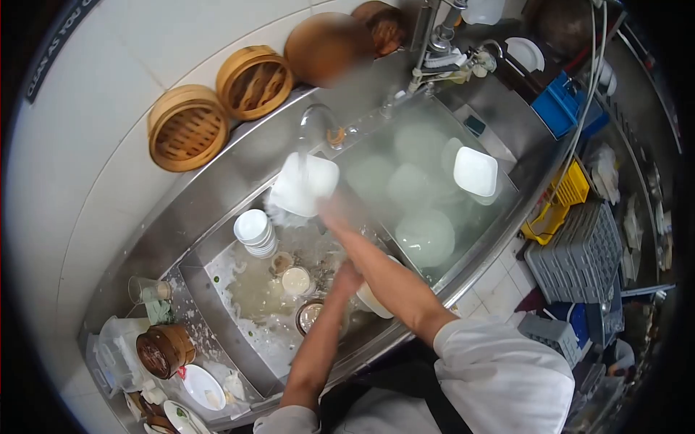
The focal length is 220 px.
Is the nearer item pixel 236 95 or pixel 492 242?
pixel 236 95

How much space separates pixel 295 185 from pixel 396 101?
0.421 meters

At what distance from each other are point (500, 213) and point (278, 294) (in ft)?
2.459

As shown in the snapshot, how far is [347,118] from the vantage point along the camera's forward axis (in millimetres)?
616

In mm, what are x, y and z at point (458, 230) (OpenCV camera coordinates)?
(340, 62, 636)

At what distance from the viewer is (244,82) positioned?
1.077 ft

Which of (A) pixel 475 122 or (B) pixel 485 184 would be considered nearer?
(B) pixel 485 184

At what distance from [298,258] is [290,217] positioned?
263mm

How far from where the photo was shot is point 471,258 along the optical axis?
0.546 m

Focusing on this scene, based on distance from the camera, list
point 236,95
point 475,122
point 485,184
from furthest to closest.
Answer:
point 475,122
point 485,184
point 236,95

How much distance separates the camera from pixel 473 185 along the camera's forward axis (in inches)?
23.44

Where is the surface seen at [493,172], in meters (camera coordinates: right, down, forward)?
(0.462, -0.122, 0.600)

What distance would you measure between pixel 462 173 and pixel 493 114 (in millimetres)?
603

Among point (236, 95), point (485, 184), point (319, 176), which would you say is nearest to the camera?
point (236, 95)

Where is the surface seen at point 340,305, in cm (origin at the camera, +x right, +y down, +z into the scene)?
(-2.1, 21.5, 47.5)

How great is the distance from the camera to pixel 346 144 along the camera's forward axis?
63.3cm

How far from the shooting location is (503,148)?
3.021 ft

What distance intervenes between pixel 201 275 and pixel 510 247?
1.849 metres

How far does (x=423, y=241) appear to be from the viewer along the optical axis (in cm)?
59.2

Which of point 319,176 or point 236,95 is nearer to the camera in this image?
point 236,95

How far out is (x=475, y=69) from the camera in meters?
0.694

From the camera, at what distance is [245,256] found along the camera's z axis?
718 millimetres

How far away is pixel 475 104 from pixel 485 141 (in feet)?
0.725
